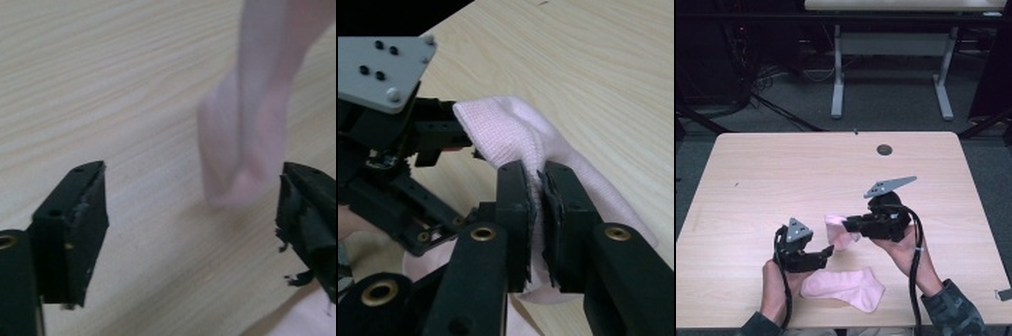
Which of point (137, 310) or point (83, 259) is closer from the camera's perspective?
point (83, 259)

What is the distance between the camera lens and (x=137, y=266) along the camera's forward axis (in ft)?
0.461

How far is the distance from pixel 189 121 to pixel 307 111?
8.6 cm

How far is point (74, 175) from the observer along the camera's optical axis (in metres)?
0.090

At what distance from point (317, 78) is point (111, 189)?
0.598 ft

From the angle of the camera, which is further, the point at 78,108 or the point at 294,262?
the point at 78,108

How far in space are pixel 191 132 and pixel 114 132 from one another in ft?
0.154

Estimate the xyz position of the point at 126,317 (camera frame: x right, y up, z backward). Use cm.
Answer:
(-1.8, -6.3, -12.8)

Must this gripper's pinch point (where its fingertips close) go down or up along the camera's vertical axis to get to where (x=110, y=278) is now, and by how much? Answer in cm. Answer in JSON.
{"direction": "down", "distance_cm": 4.2}

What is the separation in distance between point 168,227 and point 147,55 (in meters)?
0.137

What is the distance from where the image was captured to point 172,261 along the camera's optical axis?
0.471 ft

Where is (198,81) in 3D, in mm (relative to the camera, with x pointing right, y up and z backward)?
(21, 61, -217)

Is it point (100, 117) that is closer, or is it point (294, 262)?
point (294, 262)

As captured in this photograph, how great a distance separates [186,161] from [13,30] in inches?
6.57

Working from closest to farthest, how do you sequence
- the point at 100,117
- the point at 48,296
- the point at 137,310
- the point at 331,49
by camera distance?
the point at 48,296, the point at 137,310, the point at 100,117, the point at 331,49

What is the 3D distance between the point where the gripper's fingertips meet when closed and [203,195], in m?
0.053

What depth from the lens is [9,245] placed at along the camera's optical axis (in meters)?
0.066

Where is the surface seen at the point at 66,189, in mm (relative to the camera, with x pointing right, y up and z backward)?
(-27, -6, -80)

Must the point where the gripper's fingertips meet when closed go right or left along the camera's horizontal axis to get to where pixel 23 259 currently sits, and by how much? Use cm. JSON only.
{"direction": "left", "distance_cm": 3.9}

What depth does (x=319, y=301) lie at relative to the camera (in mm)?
140

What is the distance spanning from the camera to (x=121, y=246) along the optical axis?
0.474 feet

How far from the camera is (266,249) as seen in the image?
0.499ft

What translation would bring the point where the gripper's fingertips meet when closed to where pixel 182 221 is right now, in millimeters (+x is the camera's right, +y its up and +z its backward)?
(-2, -20, -42)

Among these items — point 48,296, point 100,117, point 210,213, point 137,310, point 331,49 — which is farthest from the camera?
point 331,49

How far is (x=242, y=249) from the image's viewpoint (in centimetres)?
15.1

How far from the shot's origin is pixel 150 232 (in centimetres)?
15.0

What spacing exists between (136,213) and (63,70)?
11.7 cm
